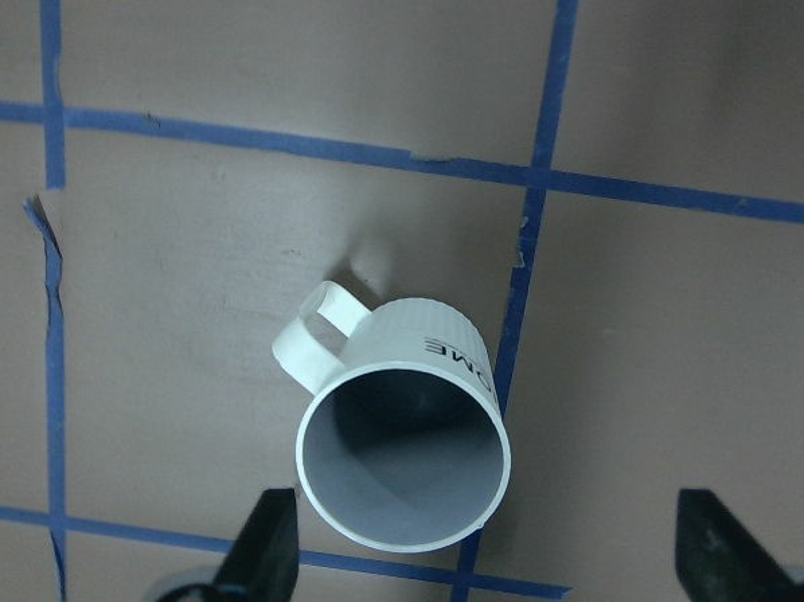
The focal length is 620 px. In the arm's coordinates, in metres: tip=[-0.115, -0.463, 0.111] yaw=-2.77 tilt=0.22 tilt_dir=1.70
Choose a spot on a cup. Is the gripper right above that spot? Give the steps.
Cup: pixel (383, 475)
Going straight down, the gripper lands at: (478, 397)
Gap right in the image ≈ -0.039 m
Gap up in the image ≈ -0.057 m
Image right, in the arm's axes = (cos(yaw), sin(yaw)) = (cos(-2.77), sin(-2.77)) = (-0.932, -0.363)
Image up, in the arm's axes = (-sin(yaw), cos(yaw)) = (0.363, -0.932)
Move = gap right × image right + gap up × image up = -0.039 × (-0.932, -0.363) + (-0.057) × (0.363, -0.932) = (0.016, 0.067) m
Target = tip + move = (-0.115, -0.463) + (0.016, 0.067) = (-0.099, -0.396) m
Length of the move = √(0.016² + 0.067²) = 0.069 m
Lined up (within 0.02 m)? 0.069 ≥ 0.02, so no
